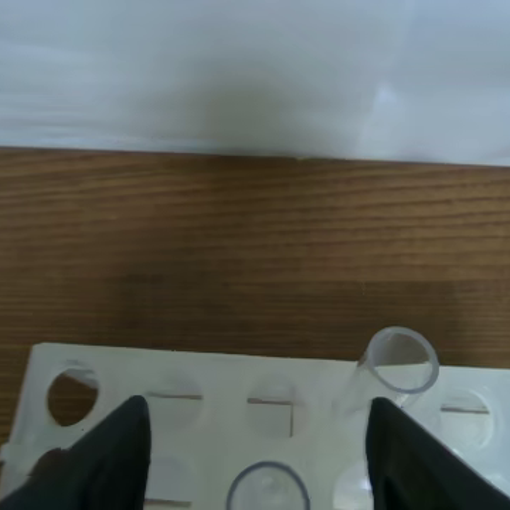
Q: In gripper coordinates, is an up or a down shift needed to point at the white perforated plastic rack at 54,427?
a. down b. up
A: a
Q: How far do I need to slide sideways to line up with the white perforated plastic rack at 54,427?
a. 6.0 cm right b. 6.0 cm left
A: b
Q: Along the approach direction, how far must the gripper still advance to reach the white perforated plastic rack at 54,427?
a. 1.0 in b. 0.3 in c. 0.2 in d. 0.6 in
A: a
